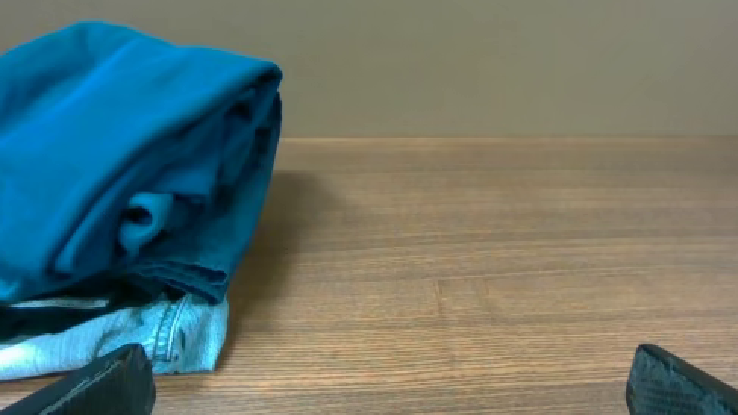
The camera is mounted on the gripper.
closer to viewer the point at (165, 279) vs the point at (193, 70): point at (165, 279)
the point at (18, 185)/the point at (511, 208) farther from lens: point at (511, 208)
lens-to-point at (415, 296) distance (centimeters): 37
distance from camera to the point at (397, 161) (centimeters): 56
